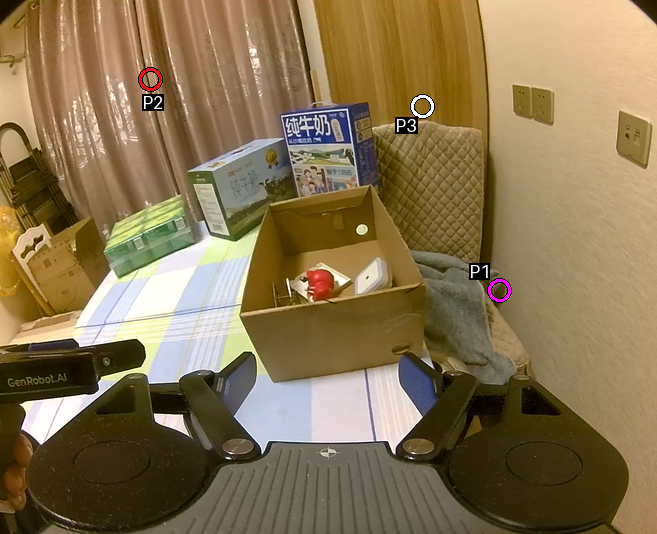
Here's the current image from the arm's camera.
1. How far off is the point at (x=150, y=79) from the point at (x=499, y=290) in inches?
77.0 inches
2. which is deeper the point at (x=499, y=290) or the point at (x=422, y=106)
the point at (x=499, y=290)
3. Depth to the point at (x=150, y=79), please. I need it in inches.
46.7 inches
